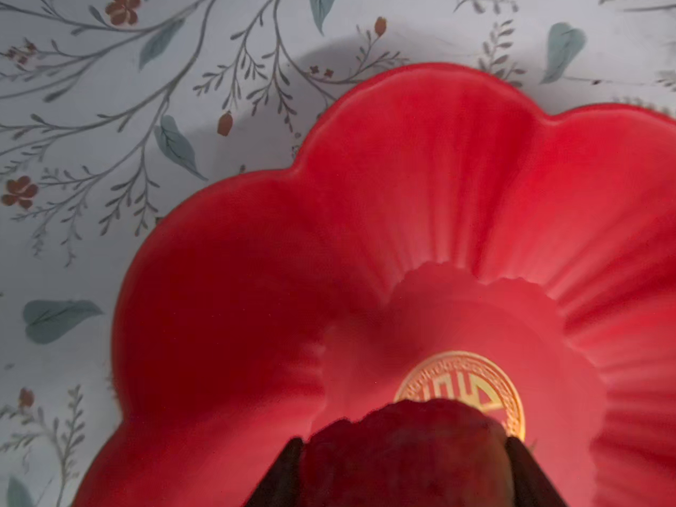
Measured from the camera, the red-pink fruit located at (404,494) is 0.070 m away.
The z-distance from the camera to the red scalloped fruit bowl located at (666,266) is 0.120 m.
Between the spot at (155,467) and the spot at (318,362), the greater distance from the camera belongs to the spot at (318,362).
